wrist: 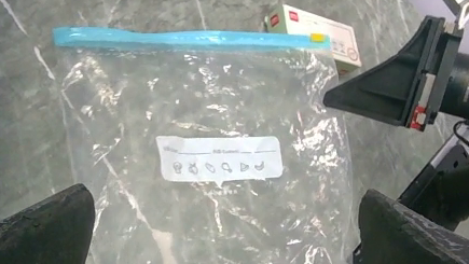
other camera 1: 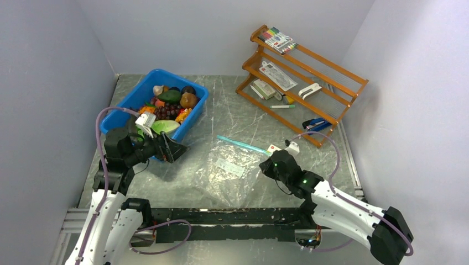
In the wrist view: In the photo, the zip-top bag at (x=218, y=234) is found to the left of the gripper.
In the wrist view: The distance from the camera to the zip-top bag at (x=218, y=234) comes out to 40.8cm.
